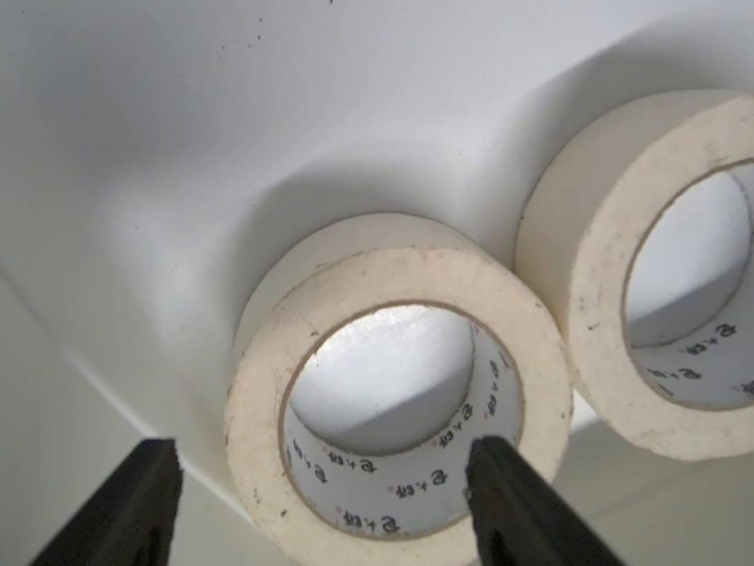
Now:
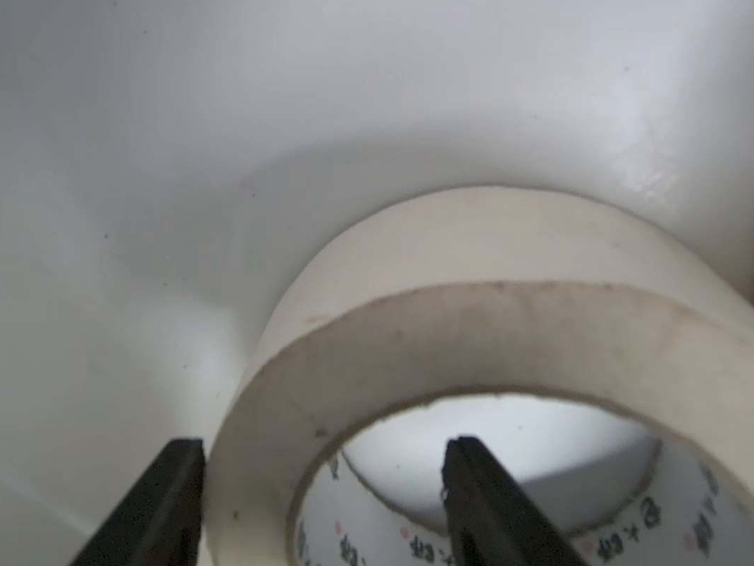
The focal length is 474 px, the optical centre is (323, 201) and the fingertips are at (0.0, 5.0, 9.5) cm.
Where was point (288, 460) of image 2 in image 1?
[291, 353]
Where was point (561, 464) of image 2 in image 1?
[421, 388]
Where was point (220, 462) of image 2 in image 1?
[249, 358]
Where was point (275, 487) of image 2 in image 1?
[283, 366]
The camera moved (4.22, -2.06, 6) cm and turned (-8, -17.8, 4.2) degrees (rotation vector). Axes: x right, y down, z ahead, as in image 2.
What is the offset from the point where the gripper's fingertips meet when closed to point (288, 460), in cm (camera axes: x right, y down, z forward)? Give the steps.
Match in image 1: (291, 353)
Lens distortion: small
With the camera's turn undone = (291, 353) rotated by (8, 17.8, -4.2) degrees = (448, 282)
Shift in y = 282 − 460 = -178 px
Pixels from centre = 282 − 201 = 81 px
Depth = (focal length × move down − pixels from centre × move ahead) / shift = (474 × (-2.06) − 81 × 6) / (-178) = (-976.44 − 486) / (-178) = -1462.44 / (-178) = 8.2 cm
Right of the camera ≈ -0.6 cm
Down from the camera ≈ 4.2 cm
Offset = (right, down, depth) − fingertips = (-0.6, 4.2, 8.2) − (0.0, 5.0, 9.5) = (-0.6, -0.8, -1.3) cm
Would the fingertips close on that exact spot? maybe
